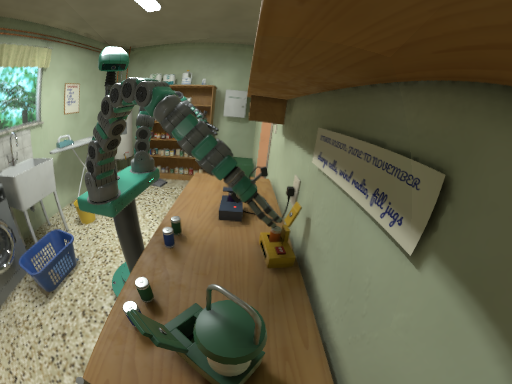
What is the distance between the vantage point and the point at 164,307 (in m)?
0.365

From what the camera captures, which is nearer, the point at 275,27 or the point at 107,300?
the point at 275,27

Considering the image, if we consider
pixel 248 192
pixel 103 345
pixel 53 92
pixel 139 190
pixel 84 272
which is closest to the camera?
pixel 103 345

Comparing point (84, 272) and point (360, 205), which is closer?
point (360, 205)

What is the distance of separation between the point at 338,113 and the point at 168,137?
3243mm

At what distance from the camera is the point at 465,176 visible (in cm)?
11.9

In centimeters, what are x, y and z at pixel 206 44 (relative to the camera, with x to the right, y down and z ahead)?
(-86.1, -256.6, 272.8)

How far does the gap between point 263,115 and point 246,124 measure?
2570mm

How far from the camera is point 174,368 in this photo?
0.240m

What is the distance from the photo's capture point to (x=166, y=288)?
41.7cm

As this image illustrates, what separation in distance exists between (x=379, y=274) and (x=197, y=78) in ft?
11.969

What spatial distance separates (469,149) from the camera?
112 mm

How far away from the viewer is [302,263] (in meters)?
0.579

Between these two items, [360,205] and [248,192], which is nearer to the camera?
[360,205]

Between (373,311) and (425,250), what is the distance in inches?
5.28

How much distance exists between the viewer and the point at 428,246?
16.2 cm

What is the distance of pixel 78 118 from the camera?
2002mm

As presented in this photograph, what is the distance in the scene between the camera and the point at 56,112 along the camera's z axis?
1.517 metres

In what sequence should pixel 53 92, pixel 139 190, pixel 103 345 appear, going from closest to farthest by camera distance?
1. pixel 103 345
2. pixel 139 190
3. pixel 53 92

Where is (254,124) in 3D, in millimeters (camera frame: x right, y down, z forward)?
(-26, -1188, 3369)

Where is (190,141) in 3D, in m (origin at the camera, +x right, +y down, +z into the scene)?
(-0.170, -0.131, 0.487)

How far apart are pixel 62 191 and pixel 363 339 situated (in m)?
3.371

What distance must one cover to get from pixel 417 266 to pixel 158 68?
402.8cm
